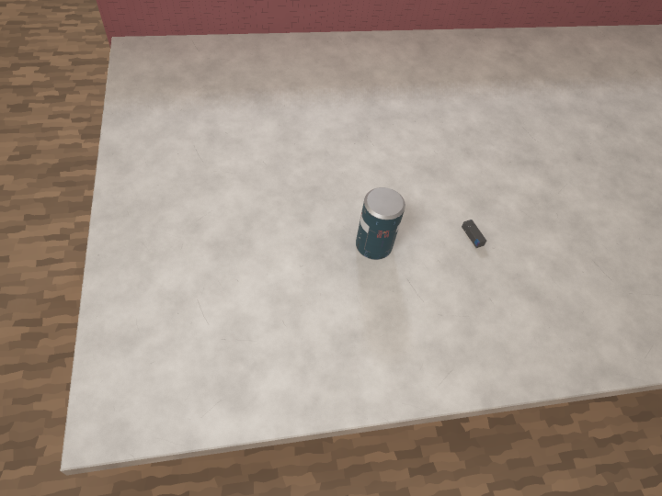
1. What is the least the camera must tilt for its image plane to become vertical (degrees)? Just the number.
55
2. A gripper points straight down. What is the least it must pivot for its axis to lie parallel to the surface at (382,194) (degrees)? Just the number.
90
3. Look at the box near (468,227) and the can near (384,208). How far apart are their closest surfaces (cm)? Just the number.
14.0
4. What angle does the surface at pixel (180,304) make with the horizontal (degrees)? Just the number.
0
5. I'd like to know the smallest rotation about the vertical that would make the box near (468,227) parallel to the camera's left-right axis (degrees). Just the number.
67
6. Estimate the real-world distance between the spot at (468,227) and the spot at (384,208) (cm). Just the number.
20.9
